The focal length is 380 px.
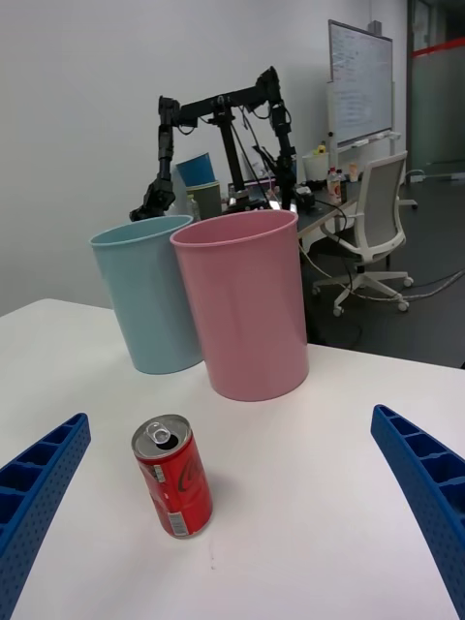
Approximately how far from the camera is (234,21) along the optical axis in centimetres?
240.6

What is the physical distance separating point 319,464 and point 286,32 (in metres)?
3.421

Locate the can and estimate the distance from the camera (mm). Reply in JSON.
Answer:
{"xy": [174, 474], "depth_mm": 314}

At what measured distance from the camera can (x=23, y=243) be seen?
1525 millimetres

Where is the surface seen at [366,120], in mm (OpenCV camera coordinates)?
(1347, -1880, 3680)

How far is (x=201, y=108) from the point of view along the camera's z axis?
99.2cm

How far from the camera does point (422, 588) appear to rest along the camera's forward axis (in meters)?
0.277

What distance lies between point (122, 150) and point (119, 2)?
666 millimetres

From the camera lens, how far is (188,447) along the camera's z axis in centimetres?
32.0

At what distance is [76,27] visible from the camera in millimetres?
1606

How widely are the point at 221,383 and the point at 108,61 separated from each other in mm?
1832

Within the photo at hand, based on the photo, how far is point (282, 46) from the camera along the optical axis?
2870 mm

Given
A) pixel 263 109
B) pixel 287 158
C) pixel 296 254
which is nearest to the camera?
pixel 296 254

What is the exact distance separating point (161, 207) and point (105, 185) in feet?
2.842

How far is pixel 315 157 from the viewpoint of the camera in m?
2.804

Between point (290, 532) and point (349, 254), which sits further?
point (349, 254)

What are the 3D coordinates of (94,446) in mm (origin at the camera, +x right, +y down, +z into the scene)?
(-172, 171, 485)

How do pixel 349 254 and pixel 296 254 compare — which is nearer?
pixel 296 254
